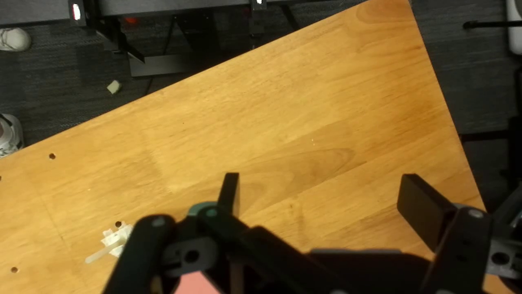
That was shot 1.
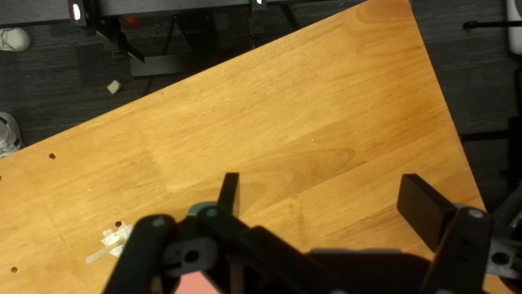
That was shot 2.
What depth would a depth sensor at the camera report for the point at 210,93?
~43.0 cm
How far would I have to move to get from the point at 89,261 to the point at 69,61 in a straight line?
~96.1 cm
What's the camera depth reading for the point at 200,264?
~11.7 cm
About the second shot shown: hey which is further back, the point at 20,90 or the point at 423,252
The point at 20,90
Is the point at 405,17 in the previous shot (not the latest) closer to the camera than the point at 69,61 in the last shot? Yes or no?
Yes
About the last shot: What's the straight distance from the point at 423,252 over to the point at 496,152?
~113.5 cm
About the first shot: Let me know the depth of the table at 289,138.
~44.2 cm
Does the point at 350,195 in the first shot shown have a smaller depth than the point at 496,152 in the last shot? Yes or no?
Yes
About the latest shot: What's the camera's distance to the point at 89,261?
~43.3 cm
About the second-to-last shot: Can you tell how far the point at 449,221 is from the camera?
~11.7 cm
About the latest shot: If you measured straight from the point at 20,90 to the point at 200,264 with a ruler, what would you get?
~134.8 cm
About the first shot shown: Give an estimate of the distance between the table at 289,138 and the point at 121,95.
~91.9 cm
